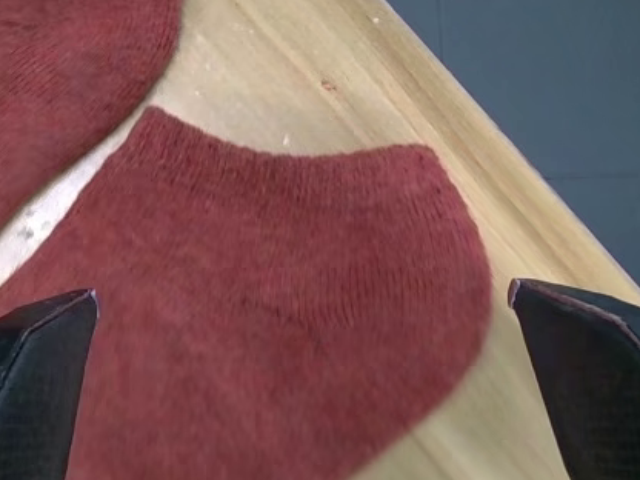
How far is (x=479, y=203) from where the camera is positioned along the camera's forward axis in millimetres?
173

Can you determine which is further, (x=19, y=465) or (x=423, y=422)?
(x=423, y=422)

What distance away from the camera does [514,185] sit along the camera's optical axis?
0.178m

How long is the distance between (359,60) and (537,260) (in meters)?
0.075

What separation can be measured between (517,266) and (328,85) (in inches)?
2.87

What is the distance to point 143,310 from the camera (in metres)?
0.144

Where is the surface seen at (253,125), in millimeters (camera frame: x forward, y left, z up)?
(164, 19, 31)

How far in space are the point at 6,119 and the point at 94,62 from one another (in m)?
0.027

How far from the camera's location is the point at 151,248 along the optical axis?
0.483 ft

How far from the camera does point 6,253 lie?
141 millimetres

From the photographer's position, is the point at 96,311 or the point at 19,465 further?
the point at 96,311

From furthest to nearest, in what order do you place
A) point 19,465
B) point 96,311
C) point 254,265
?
point 254,265, point 96,311, point 19,465

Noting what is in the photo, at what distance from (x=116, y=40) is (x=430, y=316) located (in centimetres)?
10.8

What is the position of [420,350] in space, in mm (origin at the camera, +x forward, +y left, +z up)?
(156, -25, -28)

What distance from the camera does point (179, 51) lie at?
0.163 m

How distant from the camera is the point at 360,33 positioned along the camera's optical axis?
6.88 inches

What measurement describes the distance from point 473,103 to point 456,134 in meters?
0.011

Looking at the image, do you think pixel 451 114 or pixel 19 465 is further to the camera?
pixel 451 114

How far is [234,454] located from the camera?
14.4 cm

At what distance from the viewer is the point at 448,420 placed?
0.164 m

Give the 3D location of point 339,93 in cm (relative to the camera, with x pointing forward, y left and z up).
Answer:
(17.2, -0.5, 4.2)

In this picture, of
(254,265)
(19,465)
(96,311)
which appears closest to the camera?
(19,465)

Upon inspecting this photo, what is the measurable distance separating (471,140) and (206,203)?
0.257 ft
